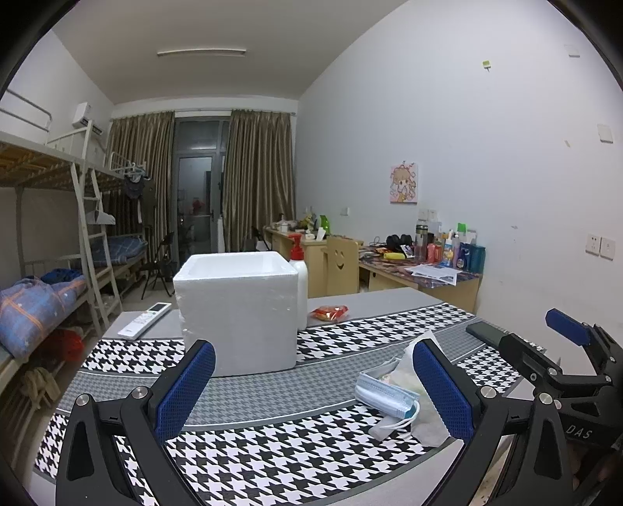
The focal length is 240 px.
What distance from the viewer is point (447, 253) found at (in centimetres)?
119.6

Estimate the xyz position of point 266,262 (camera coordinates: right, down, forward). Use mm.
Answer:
(-90, -17, 453)

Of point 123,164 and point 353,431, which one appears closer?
point 353,431

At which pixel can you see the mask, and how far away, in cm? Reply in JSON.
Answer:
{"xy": [385, 393], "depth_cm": 25.5}

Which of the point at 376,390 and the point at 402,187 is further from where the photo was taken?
the point at 402,187

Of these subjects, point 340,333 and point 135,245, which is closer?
point 340,333

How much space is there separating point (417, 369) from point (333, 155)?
9.360 feet

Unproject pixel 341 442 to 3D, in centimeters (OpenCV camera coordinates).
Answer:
(3.2, 19.4, 21.9)

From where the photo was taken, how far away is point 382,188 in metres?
1.852

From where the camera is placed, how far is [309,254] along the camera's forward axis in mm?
1985

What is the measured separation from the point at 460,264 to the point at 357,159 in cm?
150.1

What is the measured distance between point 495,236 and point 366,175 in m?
1.352

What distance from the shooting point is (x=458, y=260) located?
115.2cm

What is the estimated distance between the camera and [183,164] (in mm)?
3250

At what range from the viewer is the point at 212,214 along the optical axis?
3646 millimetres

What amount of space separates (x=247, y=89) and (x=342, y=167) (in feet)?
7.863

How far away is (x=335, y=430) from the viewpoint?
238 mm

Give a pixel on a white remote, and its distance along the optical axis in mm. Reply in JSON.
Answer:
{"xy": [143, 318], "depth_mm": 430}

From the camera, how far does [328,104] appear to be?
255.8 centimetres
